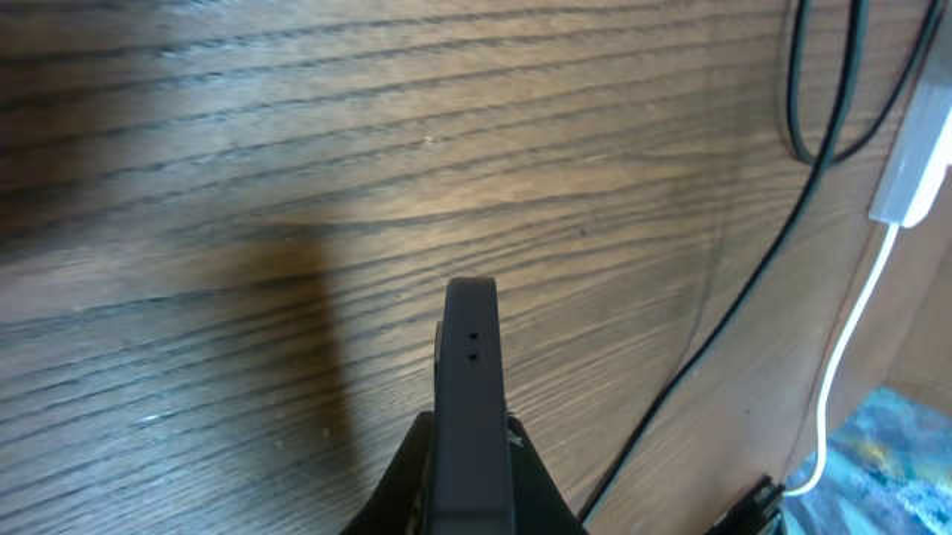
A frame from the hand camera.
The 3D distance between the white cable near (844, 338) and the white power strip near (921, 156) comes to 17.7 centimeters.
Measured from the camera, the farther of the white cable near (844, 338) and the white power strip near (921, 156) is the white cable.
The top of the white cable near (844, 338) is 2.4 centimeters above the table.
